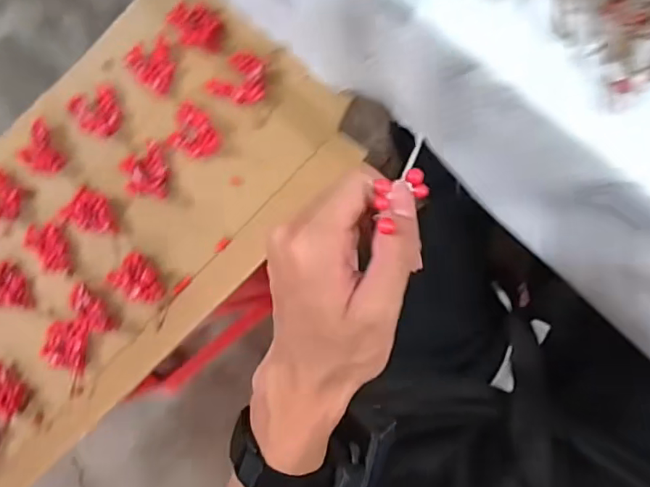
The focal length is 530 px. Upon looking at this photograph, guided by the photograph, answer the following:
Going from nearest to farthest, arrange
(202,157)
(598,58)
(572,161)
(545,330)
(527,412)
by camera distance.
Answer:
(598,58) → (572,161) → (527,412) → (545,330) → (202,157)

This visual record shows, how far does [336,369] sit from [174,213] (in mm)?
375

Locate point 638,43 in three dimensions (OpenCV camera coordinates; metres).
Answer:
(0.179, -0.115, 0.308)

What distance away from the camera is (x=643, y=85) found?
307 millimetres

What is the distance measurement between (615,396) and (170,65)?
545 mm

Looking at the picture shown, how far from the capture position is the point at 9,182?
1.916ft

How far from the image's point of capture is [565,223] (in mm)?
398

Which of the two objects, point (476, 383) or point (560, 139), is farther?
point (476, 383)

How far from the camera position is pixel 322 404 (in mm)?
273

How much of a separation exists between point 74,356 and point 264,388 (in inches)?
14.74

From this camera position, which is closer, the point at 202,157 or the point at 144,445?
the point at 202,157

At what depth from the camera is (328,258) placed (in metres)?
0.24

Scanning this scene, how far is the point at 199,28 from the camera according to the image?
1.936 feet

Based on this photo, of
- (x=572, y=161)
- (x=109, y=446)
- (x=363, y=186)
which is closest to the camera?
(x=363, y=186)

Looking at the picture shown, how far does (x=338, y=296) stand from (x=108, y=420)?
38.67 inches

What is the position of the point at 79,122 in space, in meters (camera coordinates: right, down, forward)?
(-0.276, -0.136, 0.584)

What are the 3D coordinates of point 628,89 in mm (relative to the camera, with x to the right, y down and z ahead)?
(173, -88, 307)

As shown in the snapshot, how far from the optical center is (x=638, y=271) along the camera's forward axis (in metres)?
0.36

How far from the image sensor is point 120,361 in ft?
1.90

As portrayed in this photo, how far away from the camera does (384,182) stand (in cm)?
24.8

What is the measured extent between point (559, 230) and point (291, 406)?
253 mm

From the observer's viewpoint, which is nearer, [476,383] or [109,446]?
[476,383]

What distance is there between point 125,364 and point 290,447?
0.36m
